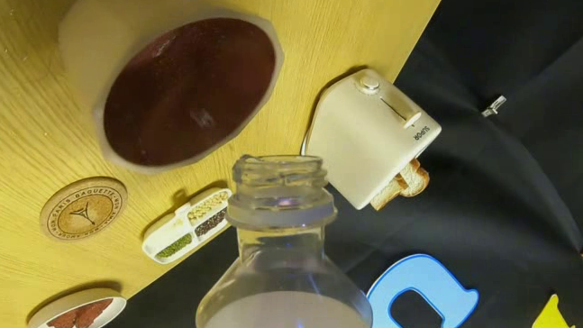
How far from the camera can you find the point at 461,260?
2.240 feet

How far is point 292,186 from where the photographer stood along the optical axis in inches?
3.44

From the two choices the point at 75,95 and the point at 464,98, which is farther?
the point at 464,98

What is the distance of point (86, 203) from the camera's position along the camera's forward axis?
8.67 inches

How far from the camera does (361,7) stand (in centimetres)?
30.5

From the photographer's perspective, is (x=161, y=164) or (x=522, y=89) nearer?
(x=161, y=164)

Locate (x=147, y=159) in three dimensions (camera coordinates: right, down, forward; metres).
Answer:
(-0.060, -0.004, 0.114)

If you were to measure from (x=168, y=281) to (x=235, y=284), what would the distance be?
630 mm

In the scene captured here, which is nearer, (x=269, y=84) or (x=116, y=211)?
(x=269, y=84)

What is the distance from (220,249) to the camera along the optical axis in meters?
0.646

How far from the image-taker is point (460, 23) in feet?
2.566

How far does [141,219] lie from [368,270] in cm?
54.4

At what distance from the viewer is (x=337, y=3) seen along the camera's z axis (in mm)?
269

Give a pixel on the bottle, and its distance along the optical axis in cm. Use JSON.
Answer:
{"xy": [285, 322], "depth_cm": 7.4}

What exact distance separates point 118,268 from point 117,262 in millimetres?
20

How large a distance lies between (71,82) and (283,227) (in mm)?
167

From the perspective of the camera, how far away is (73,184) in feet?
0.647

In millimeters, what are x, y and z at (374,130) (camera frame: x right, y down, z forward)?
(111, -55, 389)
